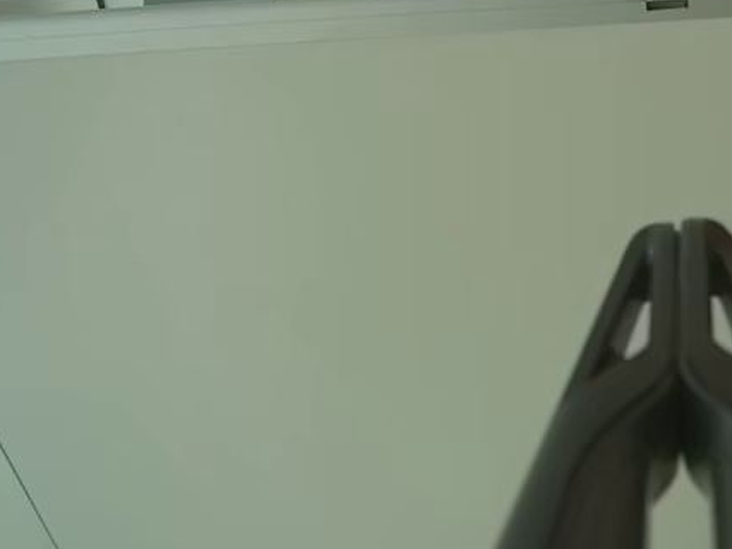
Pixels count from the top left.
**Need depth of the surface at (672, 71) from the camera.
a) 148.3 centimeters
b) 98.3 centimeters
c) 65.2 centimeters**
c) 65.2 centimeters

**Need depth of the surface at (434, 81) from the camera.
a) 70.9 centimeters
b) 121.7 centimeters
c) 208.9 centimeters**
a) 70.9 centimeters

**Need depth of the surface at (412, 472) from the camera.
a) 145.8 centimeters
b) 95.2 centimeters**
b) 95.2 centimeters

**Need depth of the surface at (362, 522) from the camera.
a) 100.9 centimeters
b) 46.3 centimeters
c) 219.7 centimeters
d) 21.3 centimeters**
a) 100.9 centimeters

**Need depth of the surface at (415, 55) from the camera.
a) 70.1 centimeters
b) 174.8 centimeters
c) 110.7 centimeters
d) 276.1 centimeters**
a) 70.1 centimeters

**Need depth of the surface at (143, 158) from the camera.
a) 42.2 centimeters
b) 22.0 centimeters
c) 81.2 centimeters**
c) 81.2 centimeters

